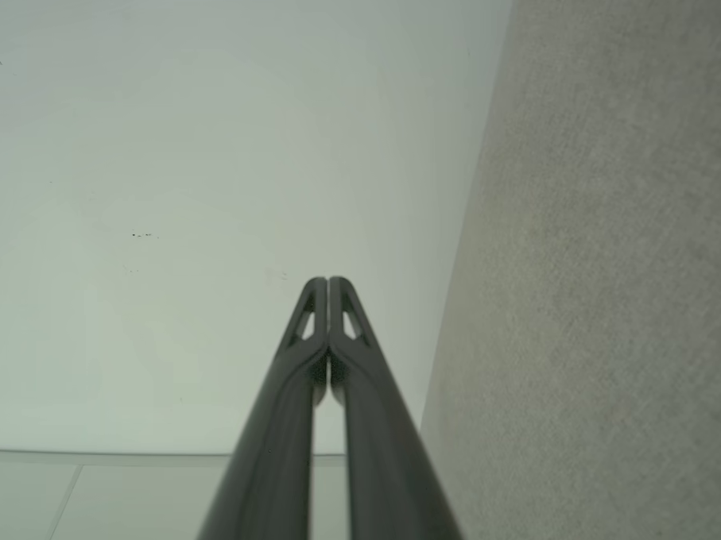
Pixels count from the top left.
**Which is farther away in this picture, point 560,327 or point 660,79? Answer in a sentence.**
Of the pair point 560,327 and point 660,79, the one farther out is point 560,327.

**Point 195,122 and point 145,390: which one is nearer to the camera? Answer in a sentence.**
Of point 195,122 and point 145,390, the shallower in depth is point 195,122.

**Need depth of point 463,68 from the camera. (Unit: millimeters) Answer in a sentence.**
The depth of point 463,68 is 529 mm.

